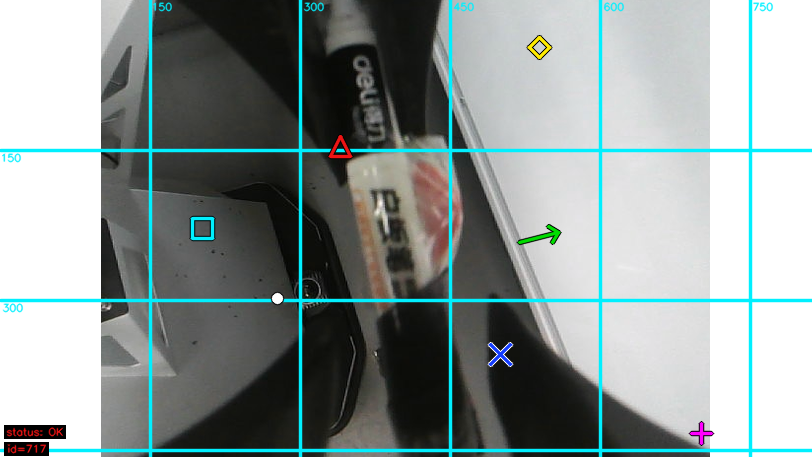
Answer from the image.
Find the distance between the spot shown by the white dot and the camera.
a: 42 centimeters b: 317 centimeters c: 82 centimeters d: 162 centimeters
c

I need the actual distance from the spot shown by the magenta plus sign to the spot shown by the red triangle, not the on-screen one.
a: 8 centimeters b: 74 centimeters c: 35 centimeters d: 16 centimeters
c

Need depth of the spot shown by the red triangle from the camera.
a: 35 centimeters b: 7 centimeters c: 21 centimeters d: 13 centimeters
d

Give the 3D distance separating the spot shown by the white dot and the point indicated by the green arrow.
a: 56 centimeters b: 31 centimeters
a

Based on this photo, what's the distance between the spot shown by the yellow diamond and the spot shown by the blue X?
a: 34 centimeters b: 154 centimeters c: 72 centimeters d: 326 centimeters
a

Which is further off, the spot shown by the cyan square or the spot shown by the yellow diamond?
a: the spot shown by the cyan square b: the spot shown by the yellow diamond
a

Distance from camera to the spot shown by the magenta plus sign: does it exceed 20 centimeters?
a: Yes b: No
a

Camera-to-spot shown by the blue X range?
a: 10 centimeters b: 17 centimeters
a

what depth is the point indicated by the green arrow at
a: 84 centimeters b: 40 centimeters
b

